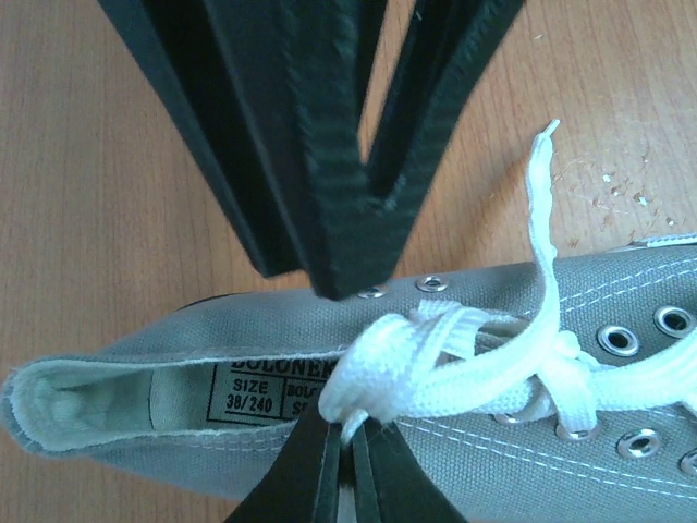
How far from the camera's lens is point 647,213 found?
16.0cm

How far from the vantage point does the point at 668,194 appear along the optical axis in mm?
161

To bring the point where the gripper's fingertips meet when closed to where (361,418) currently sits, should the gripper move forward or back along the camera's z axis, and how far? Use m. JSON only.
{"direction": "back", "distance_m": 0.018}

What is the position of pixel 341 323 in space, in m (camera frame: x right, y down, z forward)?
(-0.001, 0.015, 0.110)

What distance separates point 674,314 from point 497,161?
0.085 m

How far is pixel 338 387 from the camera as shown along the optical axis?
0.082m

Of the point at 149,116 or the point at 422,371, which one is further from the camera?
the point at 149,116

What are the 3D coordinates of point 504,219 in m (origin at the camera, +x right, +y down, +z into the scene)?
(0.062, -0.017, 0.165)

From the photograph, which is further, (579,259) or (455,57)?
(579,259)

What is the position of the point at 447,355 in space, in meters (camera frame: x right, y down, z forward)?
(0.021, 0.019, 0.087)

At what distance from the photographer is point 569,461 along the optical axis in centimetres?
10.1

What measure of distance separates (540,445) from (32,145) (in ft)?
0.759

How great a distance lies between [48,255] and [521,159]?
0.201m

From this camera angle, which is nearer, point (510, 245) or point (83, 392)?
point (83, 392)

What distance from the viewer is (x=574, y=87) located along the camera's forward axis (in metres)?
0.175

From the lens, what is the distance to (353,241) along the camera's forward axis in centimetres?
6.1

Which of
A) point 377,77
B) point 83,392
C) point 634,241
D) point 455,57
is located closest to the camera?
point 455,57

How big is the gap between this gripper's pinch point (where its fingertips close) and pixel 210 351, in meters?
0.037

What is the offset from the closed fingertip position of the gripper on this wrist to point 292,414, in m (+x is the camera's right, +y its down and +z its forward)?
(-0.018, 0.016, 0.046)

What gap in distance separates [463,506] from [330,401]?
5.2 centimetres

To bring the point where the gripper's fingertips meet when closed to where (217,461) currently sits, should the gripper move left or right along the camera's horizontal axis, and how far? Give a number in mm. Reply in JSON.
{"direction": "left", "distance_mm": 31}

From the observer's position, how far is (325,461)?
0.217 feet

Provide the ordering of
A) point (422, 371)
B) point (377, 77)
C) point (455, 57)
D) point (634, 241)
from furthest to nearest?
point (377, 77)
point (634, 241)
point (422, 371)
point (455, 57)

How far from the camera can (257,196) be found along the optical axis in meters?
0.074

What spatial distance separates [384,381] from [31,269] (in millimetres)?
172

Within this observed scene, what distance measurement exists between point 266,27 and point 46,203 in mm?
188

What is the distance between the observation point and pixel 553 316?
91mm
